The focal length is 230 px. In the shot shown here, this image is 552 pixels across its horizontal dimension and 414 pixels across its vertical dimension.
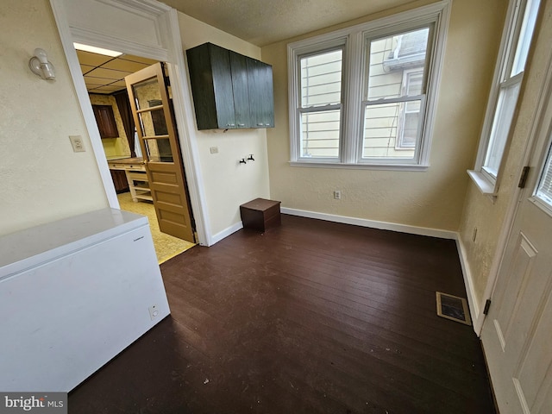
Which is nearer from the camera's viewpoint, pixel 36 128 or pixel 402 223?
pixel 36 128

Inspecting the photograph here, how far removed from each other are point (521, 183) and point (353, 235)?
1.96 metres

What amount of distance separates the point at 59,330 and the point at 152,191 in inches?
86.8

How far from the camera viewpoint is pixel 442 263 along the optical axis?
2289mm

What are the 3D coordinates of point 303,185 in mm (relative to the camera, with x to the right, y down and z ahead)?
(432, -350, 3604)

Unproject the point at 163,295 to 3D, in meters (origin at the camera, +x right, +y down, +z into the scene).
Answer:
(-0.87, 0.68, 1.75)

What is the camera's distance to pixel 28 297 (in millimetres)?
1100

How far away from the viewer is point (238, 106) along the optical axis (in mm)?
2717

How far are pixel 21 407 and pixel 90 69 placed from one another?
4.22 metres

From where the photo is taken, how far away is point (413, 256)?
96.0 inches

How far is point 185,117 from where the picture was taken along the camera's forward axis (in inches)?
96.6

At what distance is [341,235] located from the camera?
3008mm

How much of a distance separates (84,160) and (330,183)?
2784 millimetres

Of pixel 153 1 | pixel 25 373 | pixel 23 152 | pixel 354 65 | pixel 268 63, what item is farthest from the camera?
pixel 268 63

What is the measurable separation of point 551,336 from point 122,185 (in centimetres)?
712

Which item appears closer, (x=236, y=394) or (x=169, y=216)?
(x=236, y=394)

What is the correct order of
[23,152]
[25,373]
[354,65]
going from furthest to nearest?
[354,65]
[23,152]
[25,373]

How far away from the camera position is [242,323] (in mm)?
1690

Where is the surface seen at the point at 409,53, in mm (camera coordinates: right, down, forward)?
(1488, -1719, 2531)

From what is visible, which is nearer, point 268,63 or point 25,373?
point 25,373

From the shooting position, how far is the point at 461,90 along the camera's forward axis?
2.32 meters

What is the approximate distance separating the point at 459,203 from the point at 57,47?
3864 mm

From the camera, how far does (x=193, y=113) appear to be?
2.53m
